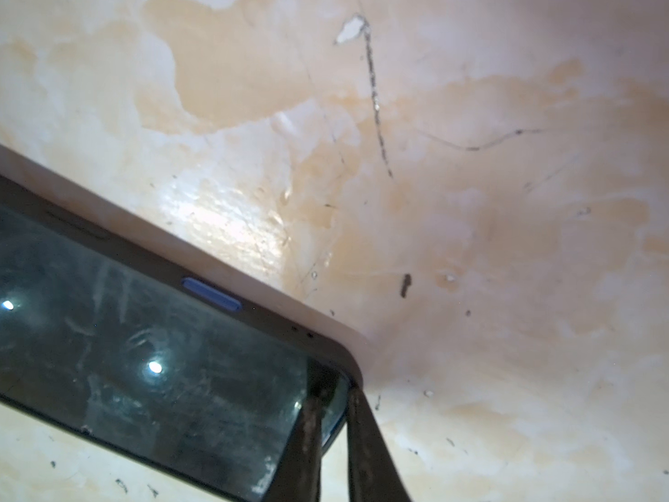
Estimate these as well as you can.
How far back from the lens is the point at 310,162 in meters? Format: JSON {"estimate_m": 0.080}
How far back from the lens is the point at 563,302 in meters? Format: JSON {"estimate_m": 0.088}
How far back from the lens is the point at 644,184 in meters? Format: JSON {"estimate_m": 0.075}
How far back from the lens is the point at 578,88 in meters? Format: JSON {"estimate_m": 0.068}
How far back from the lens is the point at 396,169 in meters? Format: JSON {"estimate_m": 0.078}
How far back from the lens is the point at 356,180 in meters? Format: JSON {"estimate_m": 0.080}
What distance separates the point at 255,480 from the camera in meters? Format: JSON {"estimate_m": 0.114}
